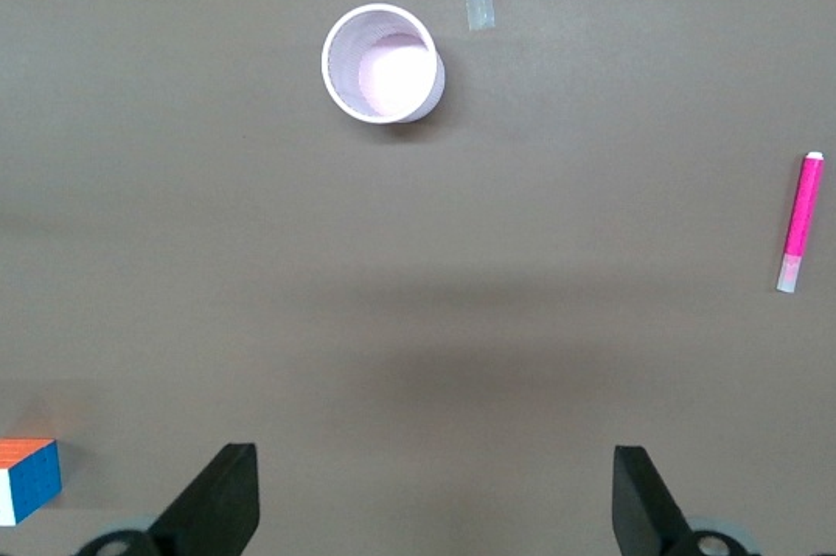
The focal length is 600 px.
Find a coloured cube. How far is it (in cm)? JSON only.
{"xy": [16, 479], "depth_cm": 58.7}
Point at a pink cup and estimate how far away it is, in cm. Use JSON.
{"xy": [381, 62], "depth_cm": 55.2}
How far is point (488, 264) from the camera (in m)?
0.577
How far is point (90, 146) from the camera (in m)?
0.579
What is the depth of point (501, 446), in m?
0.607
